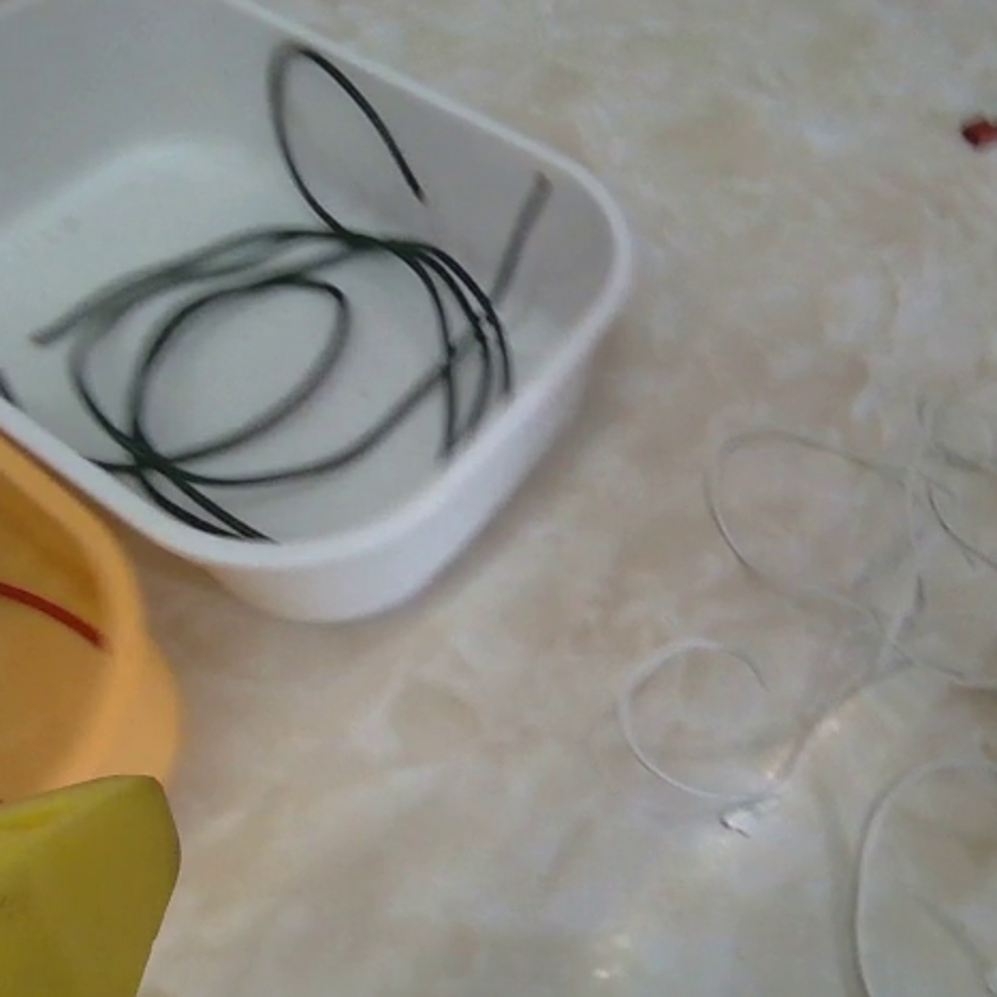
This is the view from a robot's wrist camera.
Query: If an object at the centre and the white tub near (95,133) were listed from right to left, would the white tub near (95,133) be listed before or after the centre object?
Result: after
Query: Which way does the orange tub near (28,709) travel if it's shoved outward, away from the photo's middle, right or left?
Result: left
